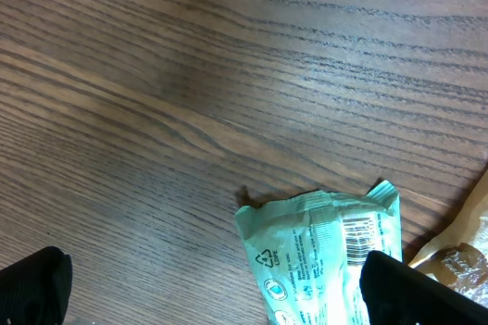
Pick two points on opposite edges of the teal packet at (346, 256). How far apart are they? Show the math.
Physical size ~ 7.3 cm
Edges: (252, 270), (400, 248)
Apparent size = sqrt((400 - 252)**2 + (270 - 248)**2) = 150 px
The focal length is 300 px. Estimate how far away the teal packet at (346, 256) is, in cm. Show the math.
Depth = focal length * physical size / apparent size = 300 * 7.3 / 150 = 14.6 cm
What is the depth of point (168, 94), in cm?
15.6
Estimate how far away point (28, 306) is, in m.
0.078
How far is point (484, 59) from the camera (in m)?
0.134
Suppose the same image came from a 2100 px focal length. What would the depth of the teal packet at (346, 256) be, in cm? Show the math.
Depth = focal length * physical size / apparent size = 2100 * 7.3 / 150 = 102.2 cm
